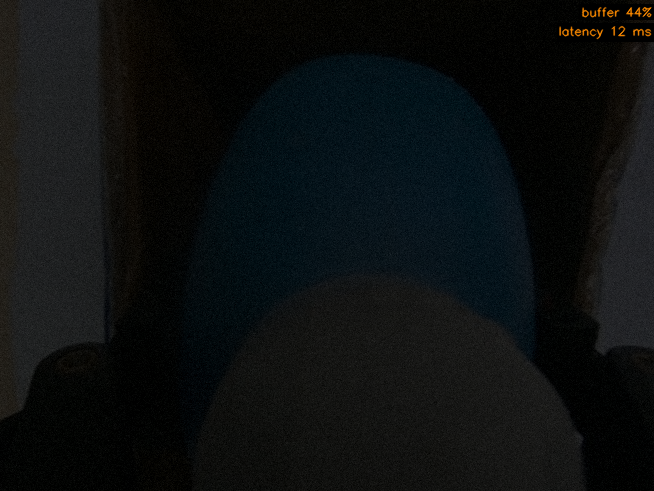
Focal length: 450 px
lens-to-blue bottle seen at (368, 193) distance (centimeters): 7.9
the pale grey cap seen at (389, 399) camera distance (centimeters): 5.7
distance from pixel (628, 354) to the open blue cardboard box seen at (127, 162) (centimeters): 10.1
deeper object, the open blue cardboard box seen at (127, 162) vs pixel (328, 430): open blue cardboard box seen at (127, 162)
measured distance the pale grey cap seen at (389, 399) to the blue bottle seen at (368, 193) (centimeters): 3.6
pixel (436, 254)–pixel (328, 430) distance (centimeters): 3.7
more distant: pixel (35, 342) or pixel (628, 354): pixel (35, 342)
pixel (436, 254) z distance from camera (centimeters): 7.8
